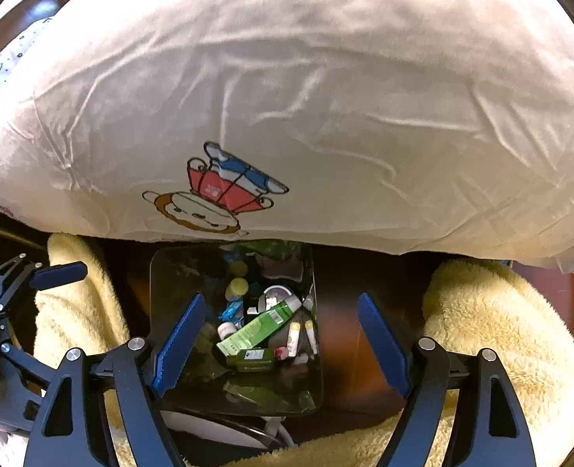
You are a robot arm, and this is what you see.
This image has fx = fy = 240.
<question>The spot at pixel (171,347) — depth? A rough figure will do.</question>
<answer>7 cm</answer>
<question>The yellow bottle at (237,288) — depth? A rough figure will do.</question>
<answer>38 cm</answer>
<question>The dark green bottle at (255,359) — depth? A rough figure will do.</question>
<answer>37 cm</answer>
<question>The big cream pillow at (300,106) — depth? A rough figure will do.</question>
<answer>8 cm</answer>
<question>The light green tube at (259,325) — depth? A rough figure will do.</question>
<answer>39 cm</answer>
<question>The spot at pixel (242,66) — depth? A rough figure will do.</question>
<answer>7 cm</answer>
